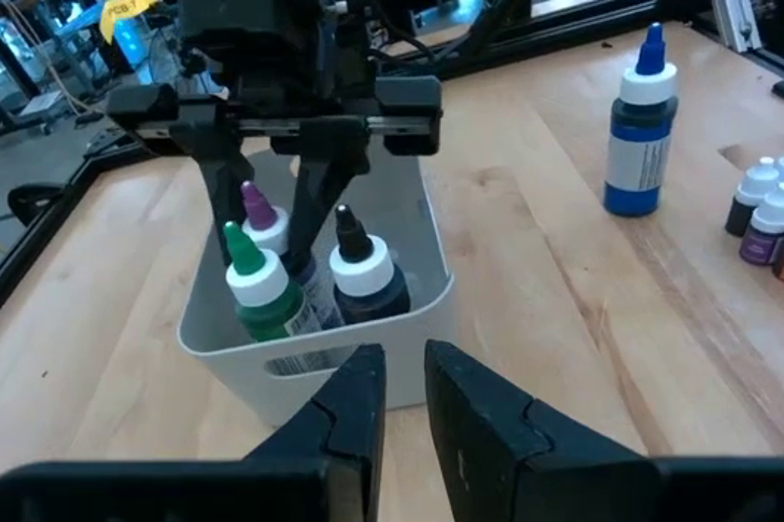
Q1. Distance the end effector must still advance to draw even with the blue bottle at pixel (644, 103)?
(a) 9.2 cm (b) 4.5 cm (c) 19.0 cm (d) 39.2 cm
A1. c

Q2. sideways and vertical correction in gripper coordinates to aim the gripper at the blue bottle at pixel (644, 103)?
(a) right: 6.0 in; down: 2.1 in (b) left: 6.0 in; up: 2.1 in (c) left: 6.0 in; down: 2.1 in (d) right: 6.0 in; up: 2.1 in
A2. d

